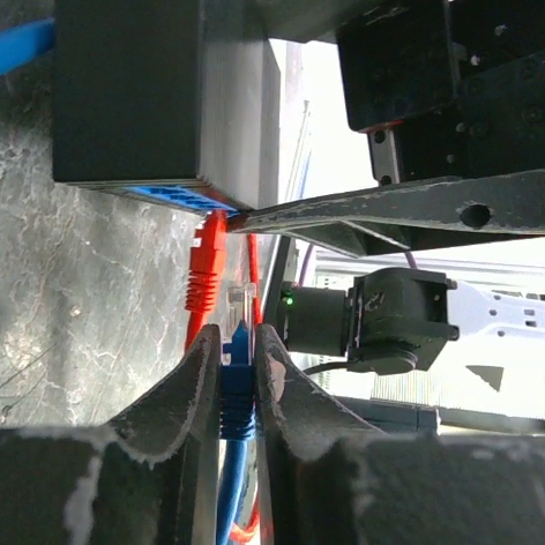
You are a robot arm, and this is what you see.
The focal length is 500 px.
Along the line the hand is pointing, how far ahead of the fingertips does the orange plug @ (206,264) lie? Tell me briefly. 0.8 inches in the pointing direction.
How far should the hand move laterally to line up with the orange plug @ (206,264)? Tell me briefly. About 0.4 inches to the left.
